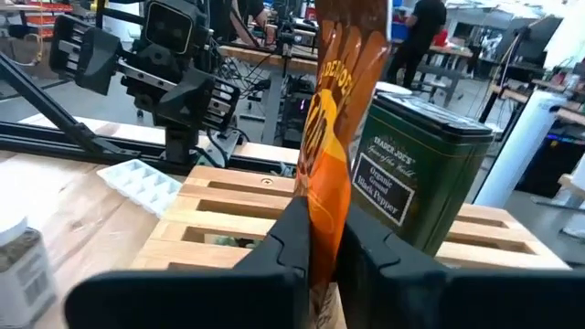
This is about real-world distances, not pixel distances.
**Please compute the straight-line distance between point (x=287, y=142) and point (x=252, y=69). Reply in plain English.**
My estimate is 88.2cm.

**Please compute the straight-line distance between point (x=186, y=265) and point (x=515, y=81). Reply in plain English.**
My estimate is 402.2cm.

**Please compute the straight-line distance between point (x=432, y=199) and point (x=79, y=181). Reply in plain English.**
My estimate is 50.8cm.

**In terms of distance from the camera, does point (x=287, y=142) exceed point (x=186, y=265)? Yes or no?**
yes

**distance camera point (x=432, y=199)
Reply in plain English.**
Around 12.8cm.

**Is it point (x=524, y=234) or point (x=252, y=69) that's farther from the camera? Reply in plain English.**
That would be point (x=252, y=69).

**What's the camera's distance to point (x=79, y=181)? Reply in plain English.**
Point (x=79, y=181) sits about 45.5cm away.

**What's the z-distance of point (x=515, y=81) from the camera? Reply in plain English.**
I'd say 316.9cm.

